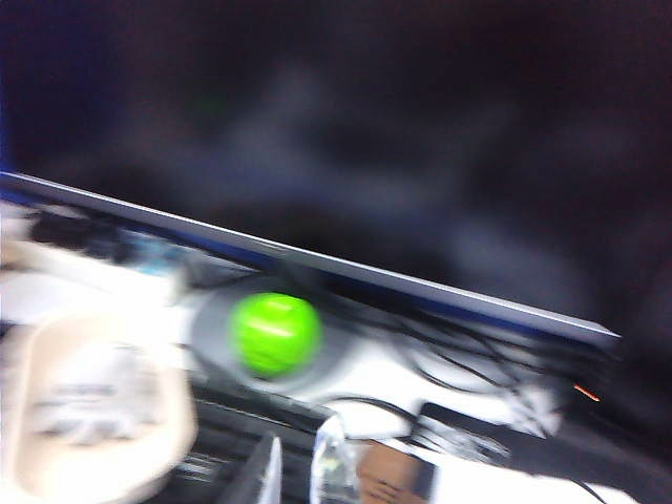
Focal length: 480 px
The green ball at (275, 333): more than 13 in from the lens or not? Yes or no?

yes

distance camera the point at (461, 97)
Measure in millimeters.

~353 mm

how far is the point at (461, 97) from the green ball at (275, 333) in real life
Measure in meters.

~0.259 m

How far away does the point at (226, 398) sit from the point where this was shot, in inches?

~16.7 in

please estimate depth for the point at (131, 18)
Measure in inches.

~15.7 in

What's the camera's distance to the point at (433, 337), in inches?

~23.1 in

